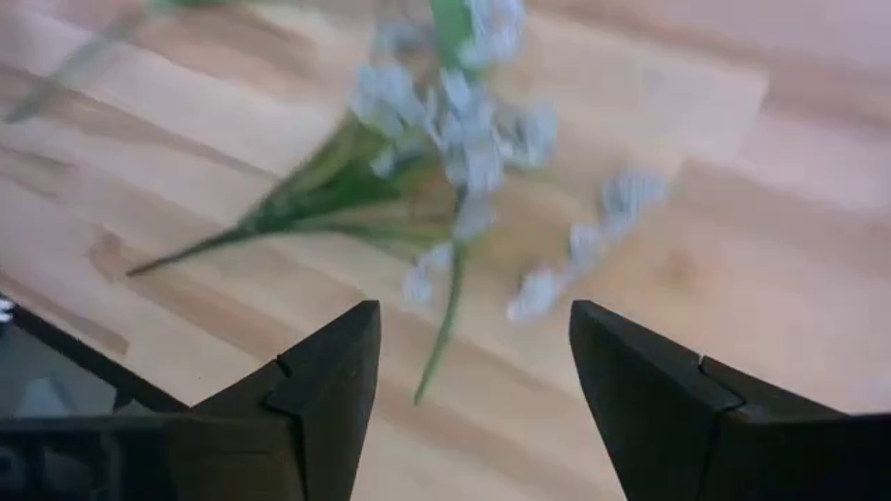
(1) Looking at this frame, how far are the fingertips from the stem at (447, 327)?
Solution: 16.0 centimetres
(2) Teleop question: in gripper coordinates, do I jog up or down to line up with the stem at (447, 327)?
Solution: down
